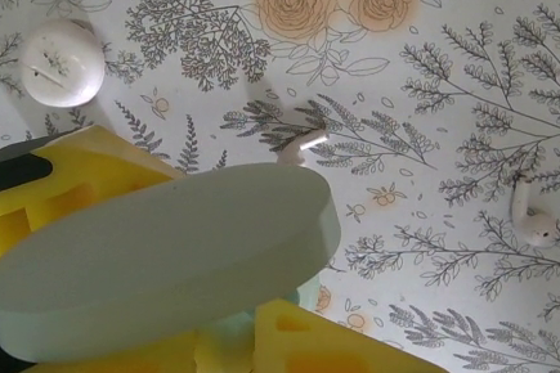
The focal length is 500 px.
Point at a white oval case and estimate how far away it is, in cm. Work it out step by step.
Pixel: (61, 62)
Opposite edges: (61, 18), (61, 107)
Size in the image = 107 − 18 = 89 px
Actual size ≈ 4.8 cm
Depth = focal length × actual size ÷ size in the image = 500 × 4.8 ÷ 89 = 27.0 cm
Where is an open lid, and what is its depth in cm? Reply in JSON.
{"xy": [168, 266], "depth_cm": 7.1}
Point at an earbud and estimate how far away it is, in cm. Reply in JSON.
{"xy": [301, 147], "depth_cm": 26.2}
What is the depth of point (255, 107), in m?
0.268
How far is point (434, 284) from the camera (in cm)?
26.1
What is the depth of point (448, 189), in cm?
25.1
